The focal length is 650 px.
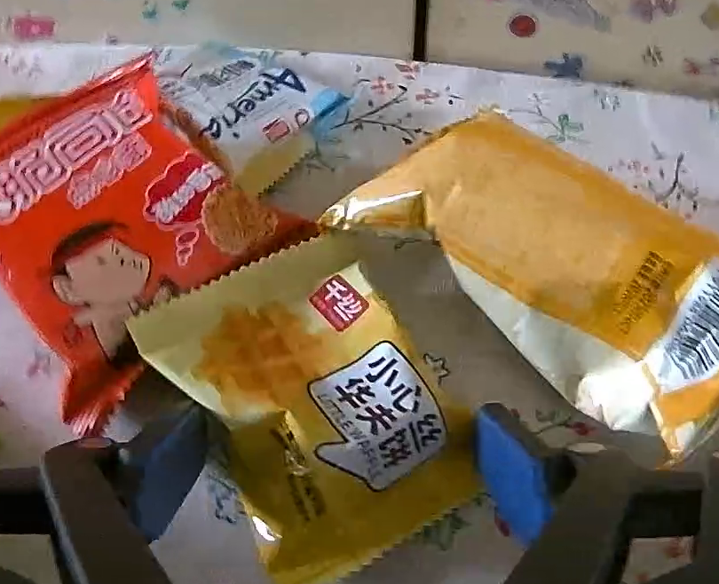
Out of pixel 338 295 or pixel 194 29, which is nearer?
pixel 338 295

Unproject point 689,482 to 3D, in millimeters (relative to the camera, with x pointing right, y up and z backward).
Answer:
(47, -27, -83)

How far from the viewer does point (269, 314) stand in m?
0.15

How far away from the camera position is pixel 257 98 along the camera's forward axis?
232 mm

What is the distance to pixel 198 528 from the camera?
0.490 feet

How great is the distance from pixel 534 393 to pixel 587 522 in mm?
99

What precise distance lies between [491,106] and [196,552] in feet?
0.64

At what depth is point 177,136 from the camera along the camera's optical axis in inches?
7.43

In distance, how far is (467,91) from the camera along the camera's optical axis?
25.8 cm

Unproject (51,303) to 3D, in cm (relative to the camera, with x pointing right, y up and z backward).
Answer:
(-7.8, -0.4, -15.6)

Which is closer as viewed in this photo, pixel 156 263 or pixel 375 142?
pixel 156 263

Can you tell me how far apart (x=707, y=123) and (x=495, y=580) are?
8.18 inches

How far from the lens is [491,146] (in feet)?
0.56

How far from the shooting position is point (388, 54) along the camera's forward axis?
0.27 m

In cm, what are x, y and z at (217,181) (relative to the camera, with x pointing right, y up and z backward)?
(-4.1, 3.2, -18.5)

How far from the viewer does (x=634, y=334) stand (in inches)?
5.47

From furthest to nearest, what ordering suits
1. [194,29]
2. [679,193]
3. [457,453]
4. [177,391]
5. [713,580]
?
[194,29], [679,193], [177,391], [457,453], [713,580]

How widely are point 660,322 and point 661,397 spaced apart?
1.7cm

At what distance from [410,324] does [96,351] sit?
0.280 feet

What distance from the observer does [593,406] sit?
0.15m

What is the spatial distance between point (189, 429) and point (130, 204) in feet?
0.26

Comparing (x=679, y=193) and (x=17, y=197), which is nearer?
(x=17, y=197)

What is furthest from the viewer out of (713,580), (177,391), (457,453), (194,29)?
(194,29)
